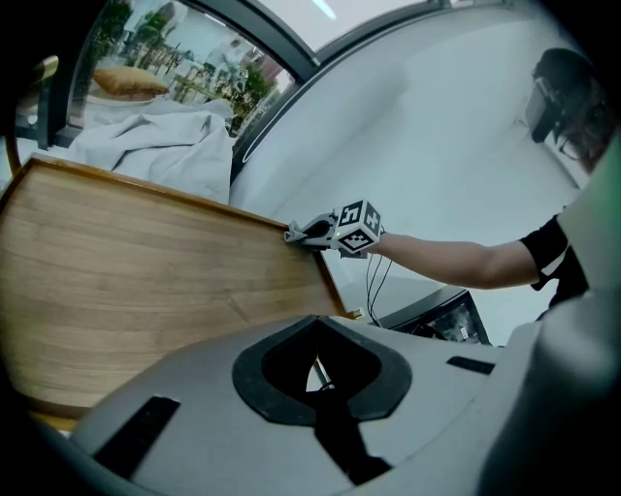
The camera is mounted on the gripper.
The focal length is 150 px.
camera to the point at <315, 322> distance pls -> 3.7 in
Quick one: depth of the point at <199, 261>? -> 6.9 in
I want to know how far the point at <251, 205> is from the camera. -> 18.4 in
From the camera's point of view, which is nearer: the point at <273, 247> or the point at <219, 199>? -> the point at <273, 247>
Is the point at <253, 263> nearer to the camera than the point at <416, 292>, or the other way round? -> the point at <253, 263>
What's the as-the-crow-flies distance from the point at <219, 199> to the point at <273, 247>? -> 9.2 in
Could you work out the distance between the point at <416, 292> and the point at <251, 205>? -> 45.5 in
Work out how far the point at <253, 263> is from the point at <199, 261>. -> 3.6 in
